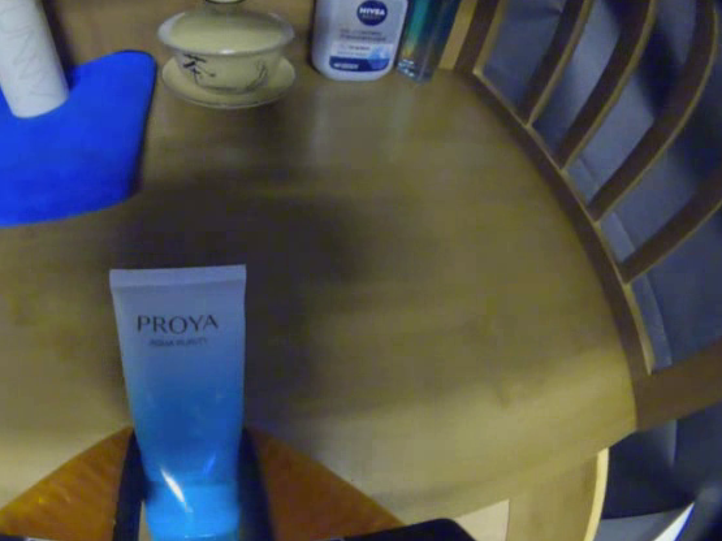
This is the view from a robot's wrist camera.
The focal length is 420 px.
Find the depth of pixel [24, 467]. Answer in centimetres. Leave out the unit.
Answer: 10.7
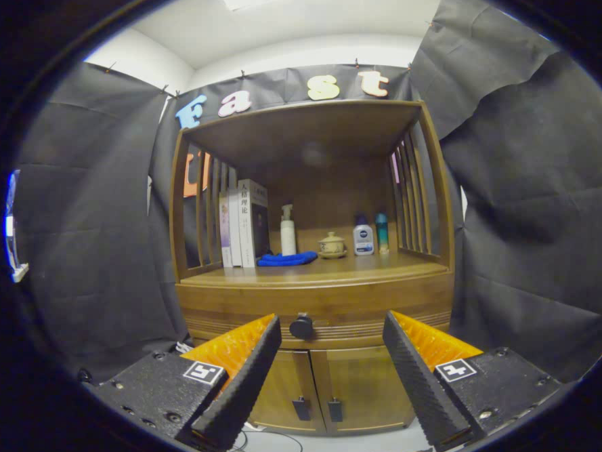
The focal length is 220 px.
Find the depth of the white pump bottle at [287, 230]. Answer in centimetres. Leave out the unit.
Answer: 66.6
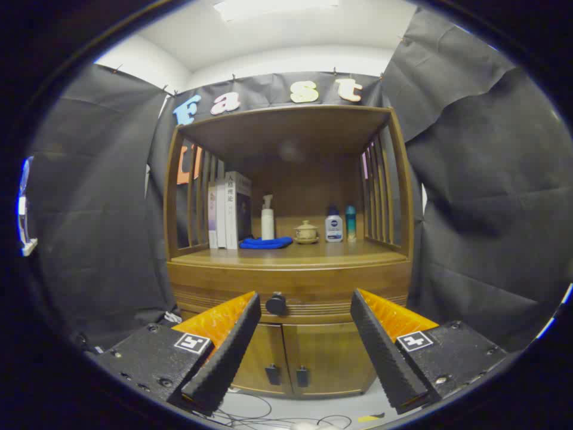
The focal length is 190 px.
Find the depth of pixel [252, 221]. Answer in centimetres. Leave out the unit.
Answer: 71.5
